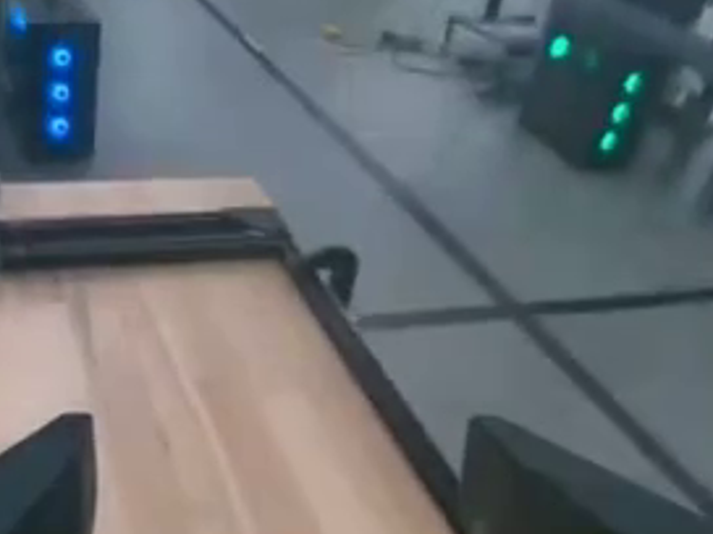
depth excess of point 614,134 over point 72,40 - 1.06 meters
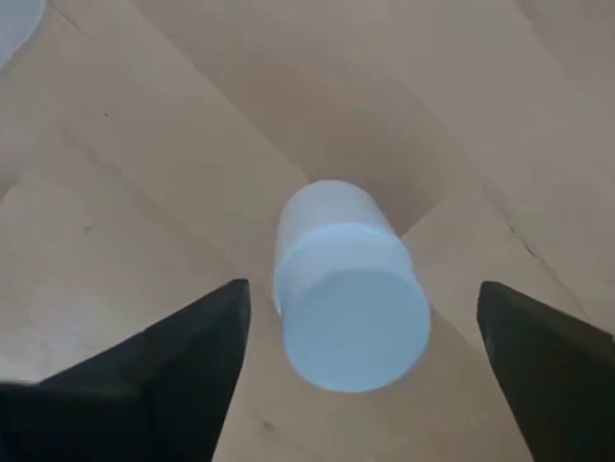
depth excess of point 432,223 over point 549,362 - 0.10 meters
